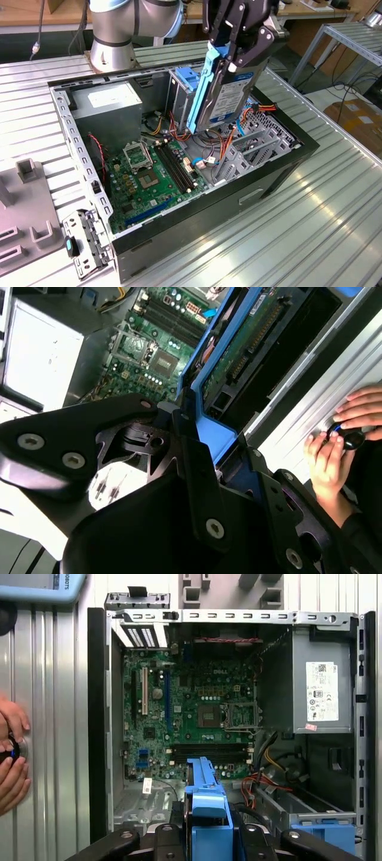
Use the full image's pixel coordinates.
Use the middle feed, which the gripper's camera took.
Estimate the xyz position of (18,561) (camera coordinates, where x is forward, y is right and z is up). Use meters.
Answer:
(1.095, -0.803, -0.619)

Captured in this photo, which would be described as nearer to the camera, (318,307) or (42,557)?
(318,307)

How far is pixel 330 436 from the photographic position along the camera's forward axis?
0.473 metres

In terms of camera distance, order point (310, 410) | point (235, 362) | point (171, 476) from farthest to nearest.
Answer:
point (310, 410)
point (235, 362)
point (171, 476)

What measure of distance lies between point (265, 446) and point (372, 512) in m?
0.403

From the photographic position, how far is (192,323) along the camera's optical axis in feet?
1.265

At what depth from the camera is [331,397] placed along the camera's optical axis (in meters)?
0.465

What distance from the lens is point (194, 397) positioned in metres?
0.158

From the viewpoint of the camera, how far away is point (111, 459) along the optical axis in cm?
9.9

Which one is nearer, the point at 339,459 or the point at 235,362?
the point at 235,362

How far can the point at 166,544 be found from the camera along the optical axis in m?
0.062

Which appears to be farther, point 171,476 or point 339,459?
point 339,459

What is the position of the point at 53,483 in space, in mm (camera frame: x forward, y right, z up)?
(62, -36, -14)

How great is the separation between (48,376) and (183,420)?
0.264 meters

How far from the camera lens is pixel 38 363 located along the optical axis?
291 mm

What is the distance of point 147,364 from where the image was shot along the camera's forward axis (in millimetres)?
425

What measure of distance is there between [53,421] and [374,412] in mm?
520

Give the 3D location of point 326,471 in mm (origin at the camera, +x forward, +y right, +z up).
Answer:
(475, 277, -87)

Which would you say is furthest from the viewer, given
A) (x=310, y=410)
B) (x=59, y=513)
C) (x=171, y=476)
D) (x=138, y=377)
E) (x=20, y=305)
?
(x=310, y=410)

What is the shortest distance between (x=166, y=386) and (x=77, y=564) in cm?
41.3

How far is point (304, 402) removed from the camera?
1.550 ft

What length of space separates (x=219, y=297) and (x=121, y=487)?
0.480 meters

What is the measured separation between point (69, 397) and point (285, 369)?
0.993ft
